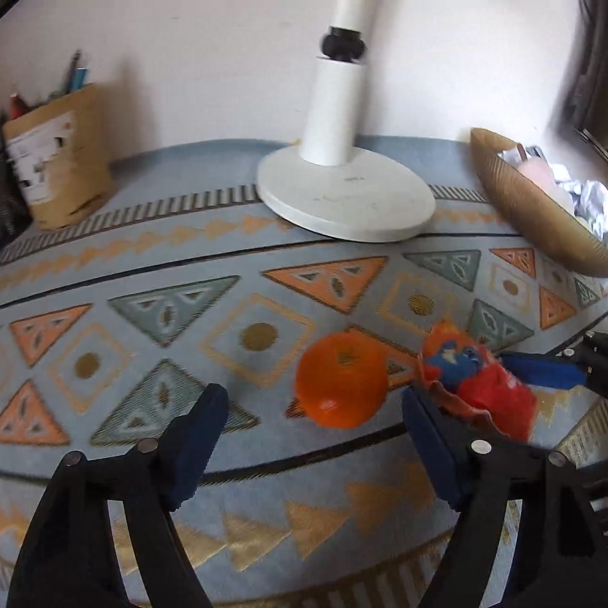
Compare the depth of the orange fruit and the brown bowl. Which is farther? brown bowl
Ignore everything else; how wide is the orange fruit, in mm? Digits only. 38
